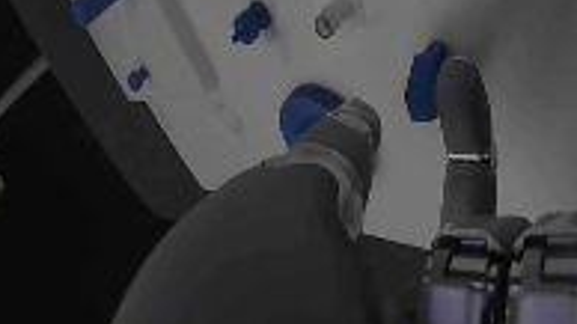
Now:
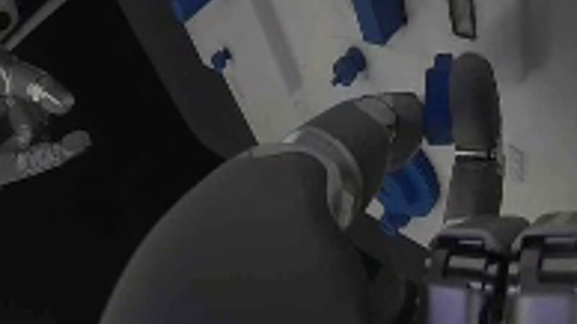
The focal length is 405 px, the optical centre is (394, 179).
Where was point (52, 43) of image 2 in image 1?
[1, 146]
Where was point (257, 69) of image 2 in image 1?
[174, 80]
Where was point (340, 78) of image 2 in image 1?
[241, 35]
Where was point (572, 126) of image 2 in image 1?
out of view
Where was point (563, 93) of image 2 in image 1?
out of view
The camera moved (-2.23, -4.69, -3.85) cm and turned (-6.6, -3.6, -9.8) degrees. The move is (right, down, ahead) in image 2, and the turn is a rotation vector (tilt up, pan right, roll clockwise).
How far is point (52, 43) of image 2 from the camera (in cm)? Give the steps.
In image 1: (1, 146)
Lens distortion: too large to triangulate
Depth by eye: about 109.2 cm
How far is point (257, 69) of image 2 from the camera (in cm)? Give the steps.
In image 1: (174, 80)
Lens distortion: too large to triangulate
Depth by eye: about 29.8 cm
